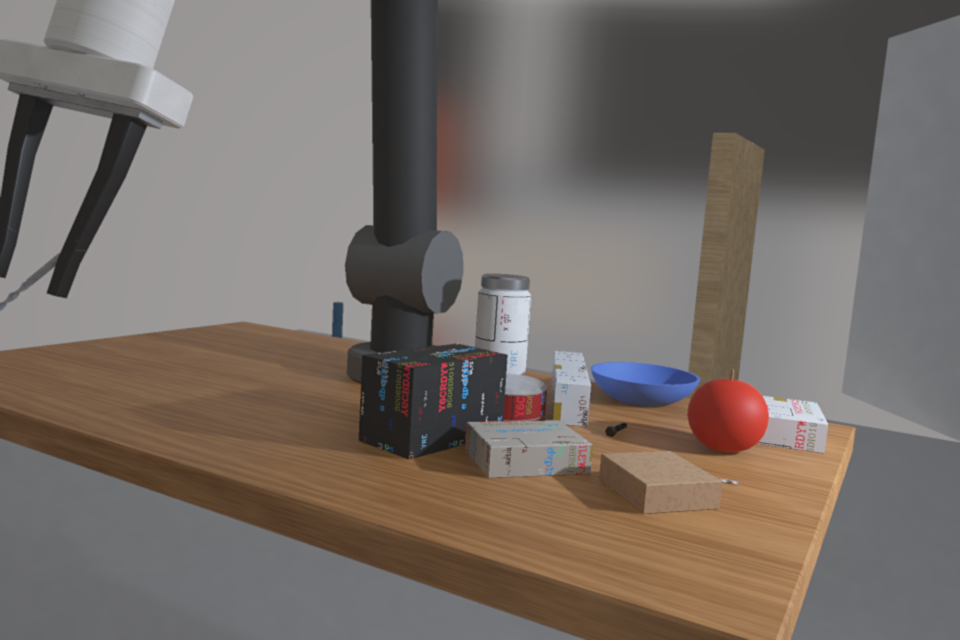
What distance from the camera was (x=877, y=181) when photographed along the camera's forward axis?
5416mm

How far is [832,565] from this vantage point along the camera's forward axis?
2732 mm

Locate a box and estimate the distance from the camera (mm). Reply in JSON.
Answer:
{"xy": [570, 389], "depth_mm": 776}

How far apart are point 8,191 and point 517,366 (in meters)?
0.528

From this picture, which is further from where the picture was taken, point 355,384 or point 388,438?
point 355,384

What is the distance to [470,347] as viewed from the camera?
0.744 m

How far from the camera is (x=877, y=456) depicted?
412.3 cm

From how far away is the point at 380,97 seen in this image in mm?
857

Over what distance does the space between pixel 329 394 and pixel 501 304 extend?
0.696 ft

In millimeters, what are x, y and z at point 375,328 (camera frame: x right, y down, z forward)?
(-122, 10, 914)

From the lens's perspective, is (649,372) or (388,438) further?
(649,372)

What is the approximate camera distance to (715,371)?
8.524ft

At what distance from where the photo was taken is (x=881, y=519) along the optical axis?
320.8 cm

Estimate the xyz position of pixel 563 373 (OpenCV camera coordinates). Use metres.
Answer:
(0.088, 0.056, 0.821)

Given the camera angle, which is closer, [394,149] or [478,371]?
[478,371]

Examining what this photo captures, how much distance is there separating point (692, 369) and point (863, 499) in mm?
1467

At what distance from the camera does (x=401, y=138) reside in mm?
857

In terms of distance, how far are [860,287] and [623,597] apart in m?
5.764
